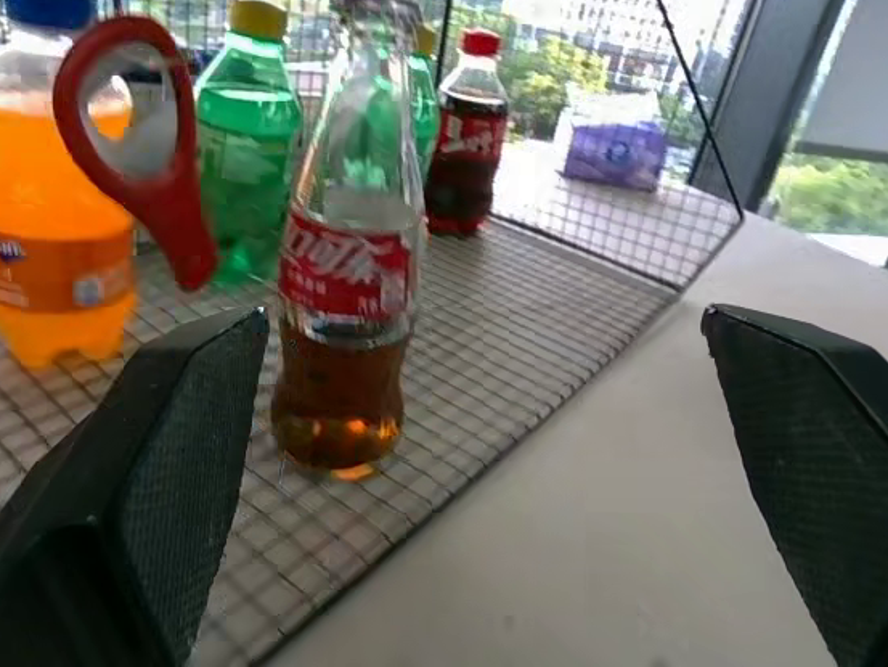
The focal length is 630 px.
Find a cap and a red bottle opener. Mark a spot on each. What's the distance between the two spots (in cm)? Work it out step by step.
Cap: pixel (37, 0), depth ≈ 22.7 cm
Red bottle opener: pixel (145, 169), depth ≈ 19.5 cm
Gap across the image ≈ 8.8 cm
Depth gap = 22.7 - 19.5 = 3.2 cm
Distance = sqrt(gap across the image^2 + depth gap^2) = sqrt(8.8^2 + 3.2^2) = 9.4 cm
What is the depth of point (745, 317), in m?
0.09
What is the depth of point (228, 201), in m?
0.34
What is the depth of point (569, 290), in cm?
44.3
